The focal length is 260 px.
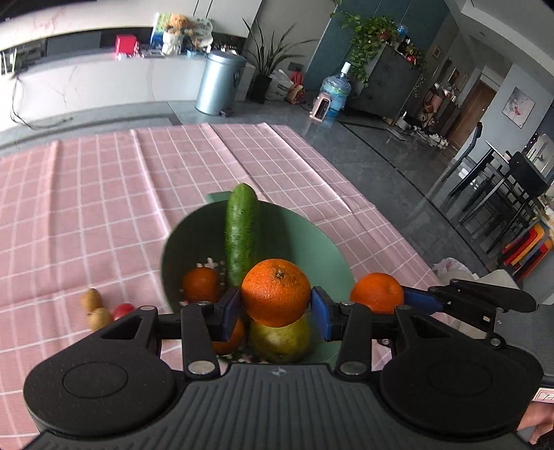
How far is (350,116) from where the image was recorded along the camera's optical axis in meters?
2.657

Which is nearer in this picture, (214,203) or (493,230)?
(214,203)

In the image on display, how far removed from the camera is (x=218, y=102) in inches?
56.27

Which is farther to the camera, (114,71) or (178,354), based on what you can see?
(114,71)

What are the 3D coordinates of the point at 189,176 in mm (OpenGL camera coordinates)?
(-147, 91, -404)

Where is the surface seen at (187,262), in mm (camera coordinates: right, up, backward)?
(-94, -32, -257)

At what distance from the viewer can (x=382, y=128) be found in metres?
2.898

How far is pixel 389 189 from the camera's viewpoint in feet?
5.518

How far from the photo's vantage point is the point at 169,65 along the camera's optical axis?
4.071 feet

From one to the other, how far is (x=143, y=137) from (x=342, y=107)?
89.34 inches

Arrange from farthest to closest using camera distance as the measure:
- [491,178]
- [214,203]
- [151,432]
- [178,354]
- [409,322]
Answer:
[491,178] → [214,203] → [178,354] → [409,322] → [151,432]

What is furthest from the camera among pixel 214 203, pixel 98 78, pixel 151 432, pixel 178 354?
pixel 98 78

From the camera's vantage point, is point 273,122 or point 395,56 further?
point 395,56

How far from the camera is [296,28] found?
1704mm

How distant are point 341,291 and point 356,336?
0.199 meters

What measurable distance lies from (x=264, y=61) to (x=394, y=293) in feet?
6.685

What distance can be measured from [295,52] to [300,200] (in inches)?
83.51

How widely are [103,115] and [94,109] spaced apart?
111 mm

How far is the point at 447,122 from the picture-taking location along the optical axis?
13.543 feet

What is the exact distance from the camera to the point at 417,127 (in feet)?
12.590

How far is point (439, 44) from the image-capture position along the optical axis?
2652 millimetres

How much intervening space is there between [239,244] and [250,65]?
71.03 inches

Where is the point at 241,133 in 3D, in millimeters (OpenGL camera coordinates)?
(-86, 227, -567)
